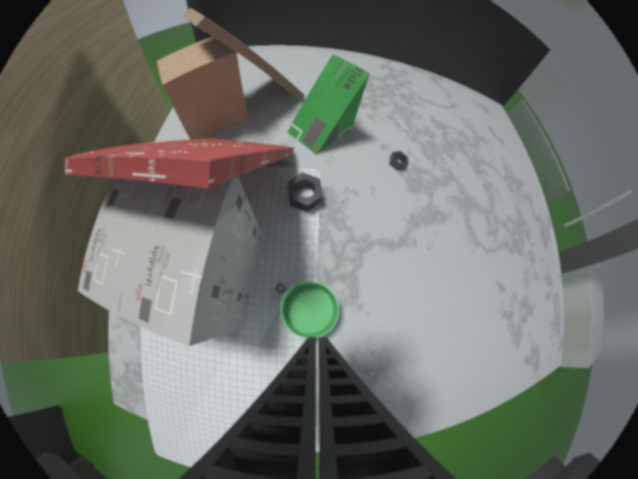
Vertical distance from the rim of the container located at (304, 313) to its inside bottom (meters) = 0.024
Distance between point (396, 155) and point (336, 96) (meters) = 0.120
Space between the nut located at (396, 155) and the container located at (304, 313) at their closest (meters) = 0.196
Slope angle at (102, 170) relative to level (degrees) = 42
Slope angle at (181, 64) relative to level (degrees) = 0
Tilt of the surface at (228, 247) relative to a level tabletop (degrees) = 90
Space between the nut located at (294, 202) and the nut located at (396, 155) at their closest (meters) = 0.114
